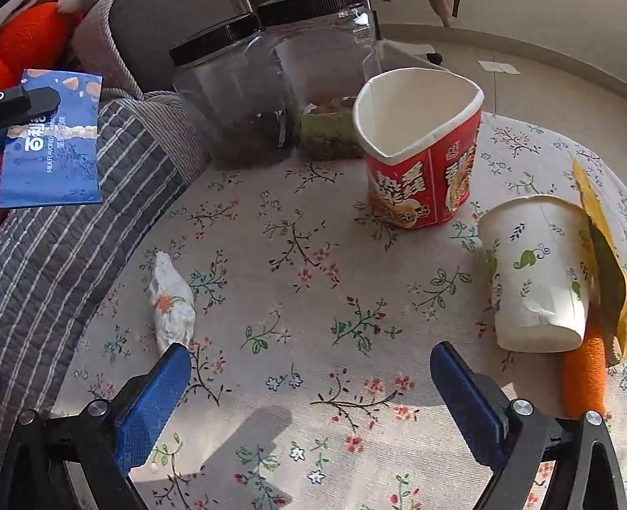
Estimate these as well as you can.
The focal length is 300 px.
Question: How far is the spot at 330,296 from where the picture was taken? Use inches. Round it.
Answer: 8

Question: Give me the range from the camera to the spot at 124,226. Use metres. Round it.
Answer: 0.26

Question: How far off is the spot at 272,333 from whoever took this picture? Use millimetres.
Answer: 188

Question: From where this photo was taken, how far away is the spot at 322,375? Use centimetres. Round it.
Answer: 17

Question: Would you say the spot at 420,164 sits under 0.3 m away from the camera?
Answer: yes

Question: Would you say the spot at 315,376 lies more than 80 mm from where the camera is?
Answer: yes

